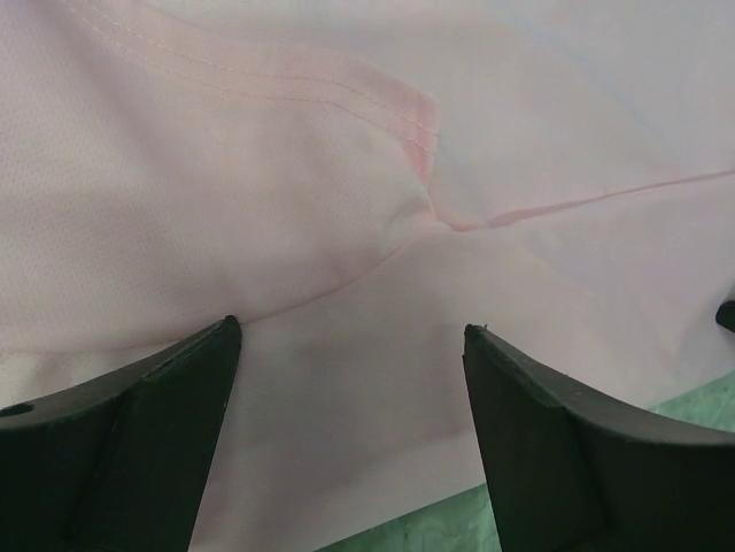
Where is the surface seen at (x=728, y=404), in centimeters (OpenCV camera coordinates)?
(21.2, 7.3, 25.9)

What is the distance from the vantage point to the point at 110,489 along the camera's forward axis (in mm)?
79

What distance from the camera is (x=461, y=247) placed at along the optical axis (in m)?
0.19

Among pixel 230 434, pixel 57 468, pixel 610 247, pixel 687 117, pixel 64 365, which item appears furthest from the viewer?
pixel 687 117

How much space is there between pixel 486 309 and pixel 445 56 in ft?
0.36

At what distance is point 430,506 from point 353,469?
3.9cm

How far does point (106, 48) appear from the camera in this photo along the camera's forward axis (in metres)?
0.14

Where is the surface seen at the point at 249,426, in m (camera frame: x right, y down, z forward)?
(-0.040, 0.050, 0.153)

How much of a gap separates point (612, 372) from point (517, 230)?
0.293 ft

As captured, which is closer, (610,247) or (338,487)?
(338,487)

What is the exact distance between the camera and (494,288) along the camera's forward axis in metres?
0.19

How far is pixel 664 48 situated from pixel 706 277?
131mm

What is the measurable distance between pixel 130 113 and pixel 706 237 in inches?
11.64

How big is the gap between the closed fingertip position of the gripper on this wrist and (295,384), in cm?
2.9

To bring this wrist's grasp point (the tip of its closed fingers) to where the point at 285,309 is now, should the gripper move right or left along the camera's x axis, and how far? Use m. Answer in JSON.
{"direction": "left", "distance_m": 0.022}

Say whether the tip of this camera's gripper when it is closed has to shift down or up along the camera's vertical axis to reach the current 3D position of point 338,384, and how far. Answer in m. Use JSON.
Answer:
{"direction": "down", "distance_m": 0.021}

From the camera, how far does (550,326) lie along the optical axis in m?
0.21

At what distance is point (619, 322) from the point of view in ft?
0.74

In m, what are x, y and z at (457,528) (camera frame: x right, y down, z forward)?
(0.038, 0.103, 0.184)

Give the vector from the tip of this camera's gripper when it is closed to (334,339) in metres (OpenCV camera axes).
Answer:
(-0.005, 0.004, 0.015)

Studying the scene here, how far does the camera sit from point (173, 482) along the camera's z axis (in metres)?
0.10

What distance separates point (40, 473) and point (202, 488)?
2.65 inches

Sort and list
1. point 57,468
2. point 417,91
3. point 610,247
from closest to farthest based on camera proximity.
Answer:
point 57,468, point 417,91, point 610,247

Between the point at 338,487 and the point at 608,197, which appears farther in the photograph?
the point at 608,197

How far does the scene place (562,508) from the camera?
2.92 inches

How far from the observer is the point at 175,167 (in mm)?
141

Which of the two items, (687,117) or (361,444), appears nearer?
(361,444)
